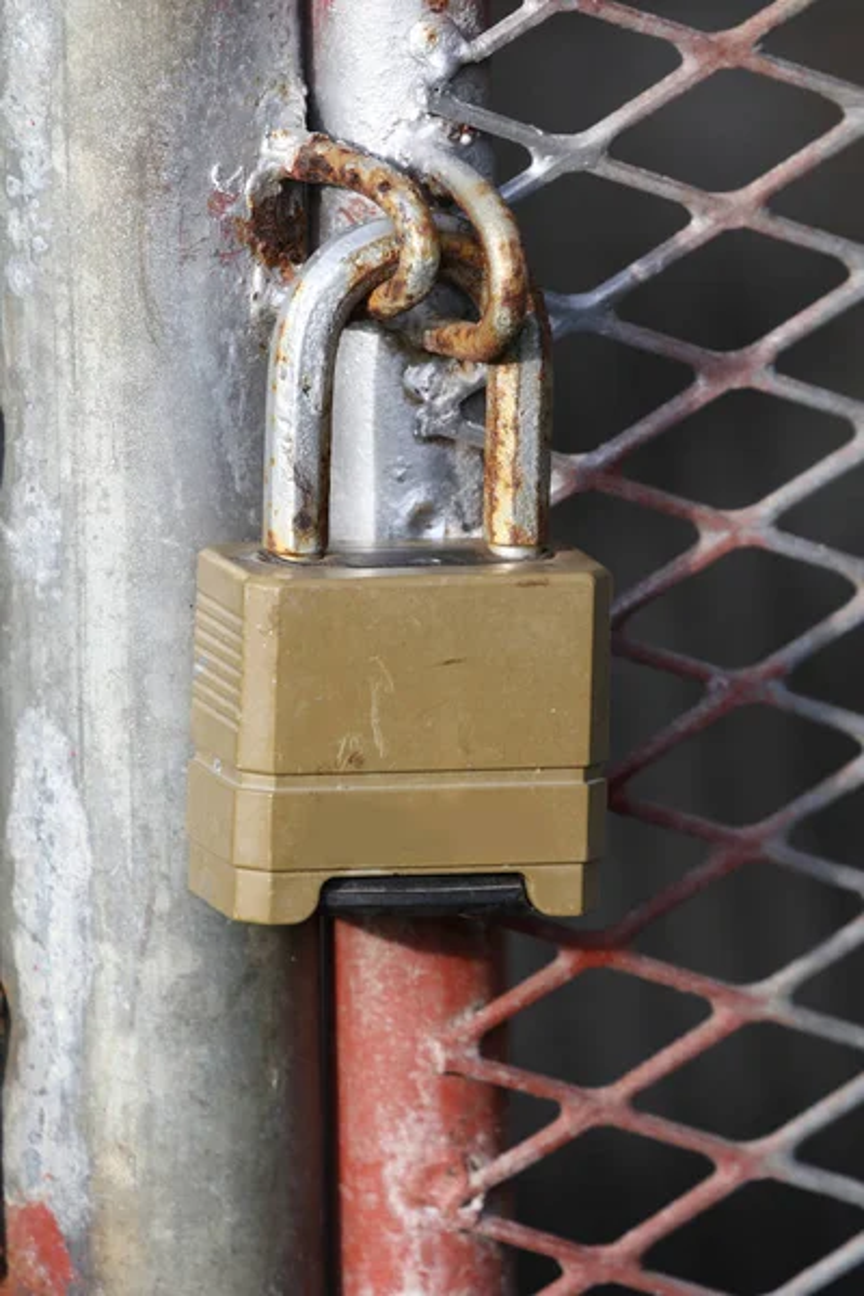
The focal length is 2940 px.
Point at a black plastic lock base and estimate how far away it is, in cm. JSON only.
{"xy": [426, 895], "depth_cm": 40.2}
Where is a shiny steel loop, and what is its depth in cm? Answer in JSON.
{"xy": [316, 400], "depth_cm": 40.0}
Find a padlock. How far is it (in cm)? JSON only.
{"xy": [396, 664], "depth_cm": 39.5}
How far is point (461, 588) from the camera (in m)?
0.395
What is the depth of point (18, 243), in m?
0.415
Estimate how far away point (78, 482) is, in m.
0.420
